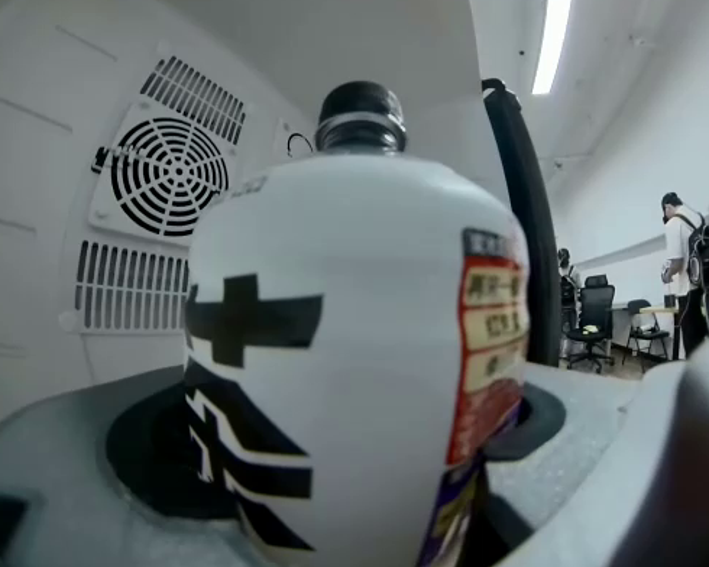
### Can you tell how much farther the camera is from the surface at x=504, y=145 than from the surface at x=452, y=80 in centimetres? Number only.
2.9

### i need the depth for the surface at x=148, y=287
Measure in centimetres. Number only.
10.5

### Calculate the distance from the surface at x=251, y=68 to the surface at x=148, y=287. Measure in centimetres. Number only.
20.9

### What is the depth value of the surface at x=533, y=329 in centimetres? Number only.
17.2

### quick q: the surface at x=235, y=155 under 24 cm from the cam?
Yes.

